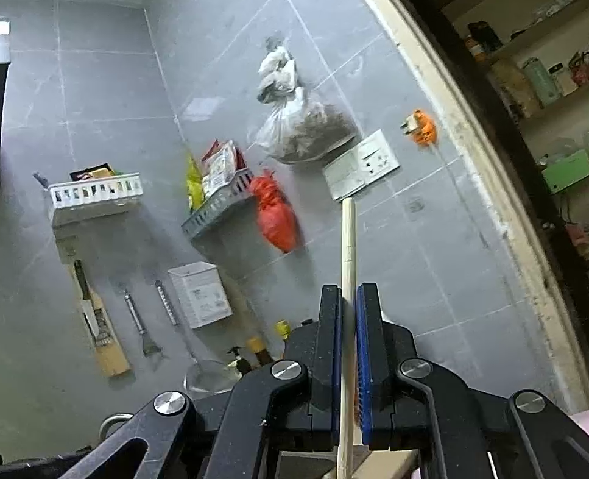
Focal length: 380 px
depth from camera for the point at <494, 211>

0.617 m from the camera.

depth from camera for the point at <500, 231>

0.614 m from the camera.

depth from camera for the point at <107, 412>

0.736 m from the camera.

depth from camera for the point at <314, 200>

0.874 m from the camera.

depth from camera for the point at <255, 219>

1.028 m from the camera.

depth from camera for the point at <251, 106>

0.945 m from the camera.

